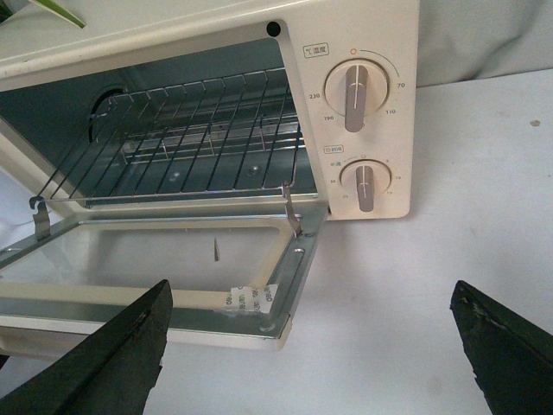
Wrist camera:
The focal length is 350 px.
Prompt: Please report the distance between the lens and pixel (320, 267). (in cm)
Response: 30.3 cm from the camera.

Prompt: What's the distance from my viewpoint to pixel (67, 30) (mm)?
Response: It's roughly 234 mm from the lens.

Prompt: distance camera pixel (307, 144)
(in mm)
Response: Depth: 241 mm.

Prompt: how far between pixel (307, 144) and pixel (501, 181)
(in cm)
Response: That's roughly 19.8 cm.

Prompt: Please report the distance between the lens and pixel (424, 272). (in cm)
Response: That's 27.7 cm.

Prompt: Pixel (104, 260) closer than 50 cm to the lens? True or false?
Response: True

